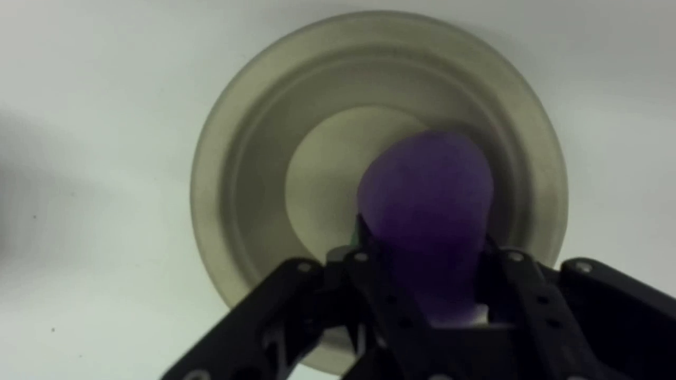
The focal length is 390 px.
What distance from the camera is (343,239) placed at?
0.20m

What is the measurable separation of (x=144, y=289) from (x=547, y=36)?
0.25m

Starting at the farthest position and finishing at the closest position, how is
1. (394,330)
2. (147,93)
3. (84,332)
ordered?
(84,332) → (147,93) → (394,330)

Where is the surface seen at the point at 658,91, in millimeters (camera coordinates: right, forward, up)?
(152, 185, 48)

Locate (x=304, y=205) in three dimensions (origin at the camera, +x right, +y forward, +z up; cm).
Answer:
(-1.8, 20.2, -0.7)

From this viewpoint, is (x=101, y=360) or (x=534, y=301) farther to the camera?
(x=101, y=360)

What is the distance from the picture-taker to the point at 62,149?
0.21m

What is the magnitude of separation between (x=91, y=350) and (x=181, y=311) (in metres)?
0.06

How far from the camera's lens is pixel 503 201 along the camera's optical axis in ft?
0.55

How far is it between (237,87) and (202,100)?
0.04 m

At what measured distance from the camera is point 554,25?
0.602 ft

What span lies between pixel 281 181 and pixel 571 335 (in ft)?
0.47

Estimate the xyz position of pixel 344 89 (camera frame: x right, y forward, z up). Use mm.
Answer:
(2, 179, 47)

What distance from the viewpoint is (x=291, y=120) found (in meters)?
0.18

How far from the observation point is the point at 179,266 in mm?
212

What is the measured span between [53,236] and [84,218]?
0.83 inches

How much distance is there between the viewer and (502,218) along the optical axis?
0.17m

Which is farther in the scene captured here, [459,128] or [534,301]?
[459,128]

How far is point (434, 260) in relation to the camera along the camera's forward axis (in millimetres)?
143

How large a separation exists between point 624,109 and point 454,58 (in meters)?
0.10

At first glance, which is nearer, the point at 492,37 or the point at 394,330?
the point at 394,330

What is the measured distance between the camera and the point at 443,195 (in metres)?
0.14

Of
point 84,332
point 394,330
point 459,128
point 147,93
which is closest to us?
point 394,330
